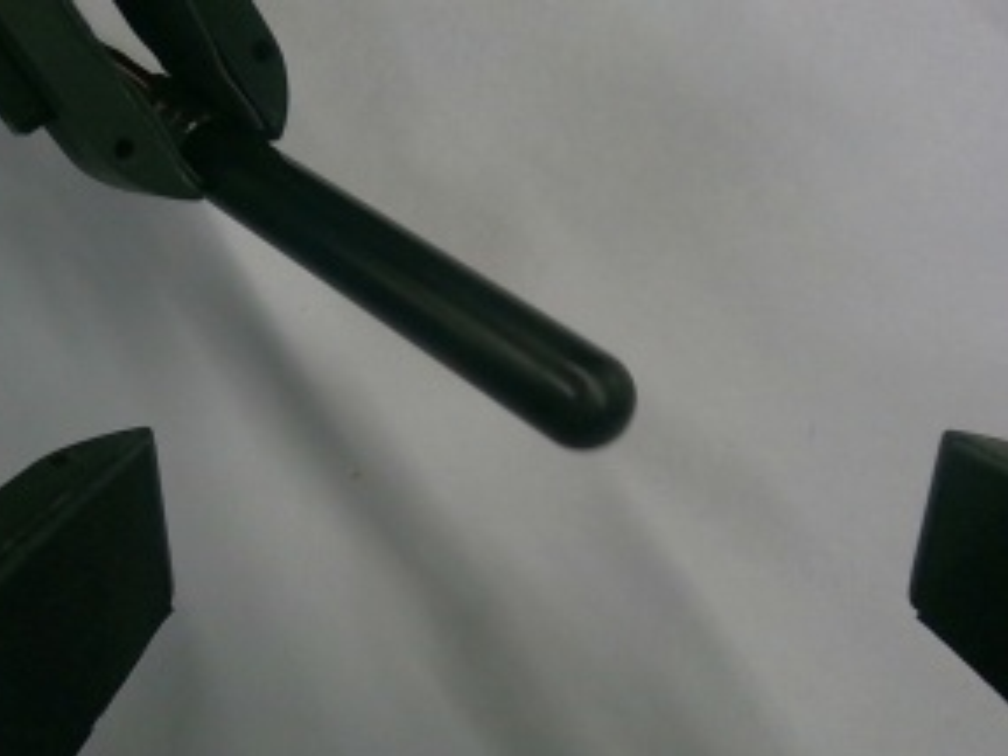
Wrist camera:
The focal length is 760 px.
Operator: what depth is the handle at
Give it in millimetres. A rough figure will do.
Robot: 84 mm
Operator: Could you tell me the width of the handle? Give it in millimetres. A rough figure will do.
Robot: 11 mm
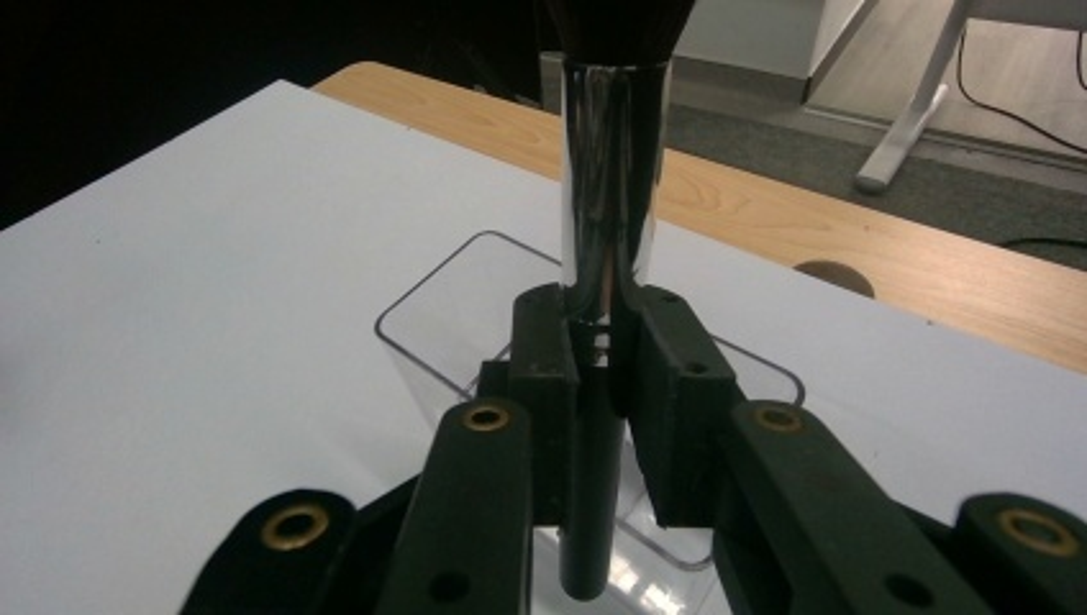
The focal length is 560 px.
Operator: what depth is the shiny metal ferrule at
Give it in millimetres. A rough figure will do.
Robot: 74 mm
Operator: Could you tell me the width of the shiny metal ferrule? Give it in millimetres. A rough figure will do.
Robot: 13 mm
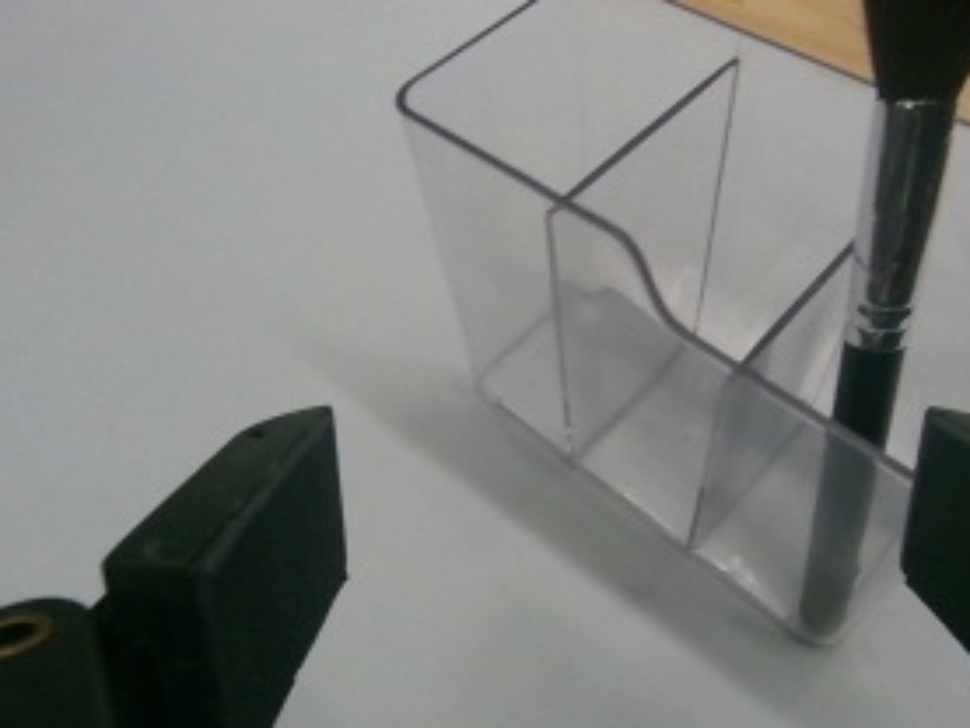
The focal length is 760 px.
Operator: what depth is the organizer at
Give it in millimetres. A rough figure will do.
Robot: 147 mm
